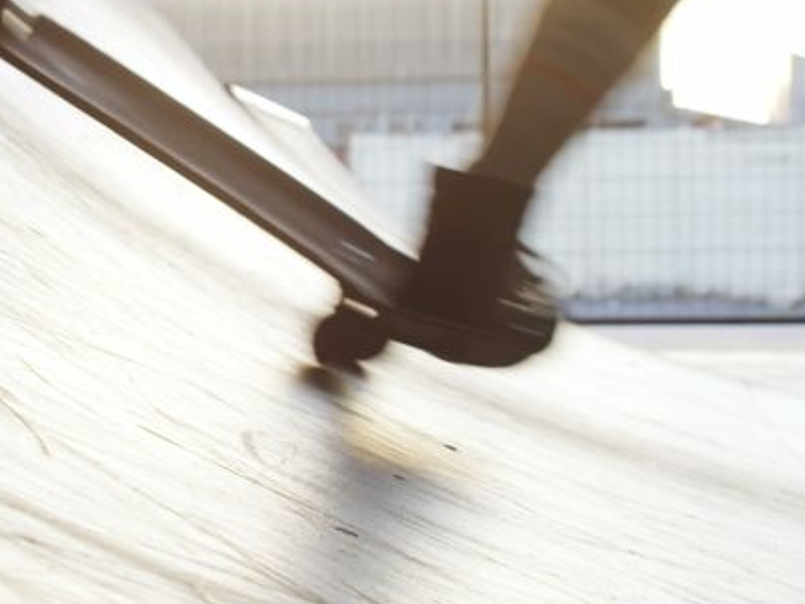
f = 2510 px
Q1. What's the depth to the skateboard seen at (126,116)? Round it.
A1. 8 feet

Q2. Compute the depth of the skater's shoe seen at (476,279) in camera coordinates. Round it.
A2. 7 feet

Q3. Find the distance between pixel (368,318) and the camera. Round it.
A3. 7 feet

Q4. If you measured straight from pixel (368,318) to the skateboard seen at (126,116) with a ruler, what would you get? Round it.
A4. 1 foot

